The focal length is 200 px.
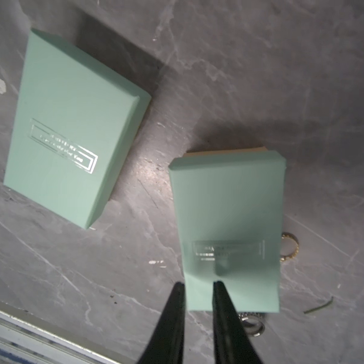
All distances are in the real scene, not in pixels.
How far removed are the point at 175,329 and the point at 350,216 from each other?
4.87 inches

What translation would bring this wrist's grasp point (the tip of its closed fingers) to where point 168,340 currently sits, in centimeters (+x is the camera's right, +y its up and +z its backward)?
(-1.0, 0.3, 3.1)

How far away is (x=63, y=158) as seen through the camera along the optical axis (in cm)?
10.7

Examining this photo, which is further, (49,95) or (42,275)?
(42,275)

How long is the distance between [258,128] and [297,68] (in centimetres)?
3.2

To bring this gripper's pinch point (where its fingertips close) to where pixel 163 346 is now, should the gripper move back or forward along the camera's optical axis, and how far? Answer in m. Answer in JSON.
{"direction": "back", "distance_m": 0.033}

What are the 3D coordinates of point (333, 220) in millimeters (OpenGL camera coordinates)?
(97, -23, -127)

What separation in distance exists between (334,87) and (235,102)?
0.050 meters

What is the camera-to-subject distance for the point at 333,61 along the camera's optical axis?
0.316 ft

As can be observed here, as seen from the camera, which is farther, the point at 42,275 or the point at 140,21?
the point at 42,275

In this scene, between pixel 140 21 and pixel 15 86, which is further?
pixel 15 86

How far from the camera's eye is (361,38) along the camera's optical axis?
0.091 m

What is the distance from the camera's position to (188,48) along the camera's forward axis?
0.105 m

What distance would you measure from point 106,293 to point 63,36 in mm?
179

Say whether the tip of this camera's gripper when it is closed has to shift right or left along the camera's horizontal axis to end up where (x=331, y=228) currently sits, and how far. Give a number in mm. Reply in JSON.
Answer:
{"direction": "right", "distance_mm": 92}

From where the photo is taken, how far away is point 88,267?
0.574 feet

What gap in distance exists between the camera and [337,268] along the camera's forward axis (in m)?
0.139

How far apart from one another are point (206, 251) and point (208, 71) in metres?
0.086

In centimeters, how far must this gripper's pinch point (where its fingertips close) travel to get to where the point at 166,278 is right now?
7.6

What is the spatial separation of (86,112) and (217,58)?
7.0 cm

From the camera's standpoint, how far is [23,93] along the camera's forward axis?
0.098 metres

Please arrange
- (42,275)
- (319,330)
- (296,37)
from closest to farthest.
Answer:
(296,37) → (319,330) → (42,275)

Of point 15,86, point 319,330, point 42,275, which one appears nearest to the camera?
point 15,86

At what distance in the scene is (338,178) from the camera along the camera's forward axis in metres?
0.117

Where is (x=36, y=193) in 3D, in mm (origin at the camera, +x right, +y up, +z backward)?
(-81, -6, -118)

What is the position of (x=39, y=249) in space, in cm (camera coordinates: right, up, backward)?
(-11.7, -5.1, -17.5)

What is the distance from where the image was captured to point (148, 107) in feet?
0.391
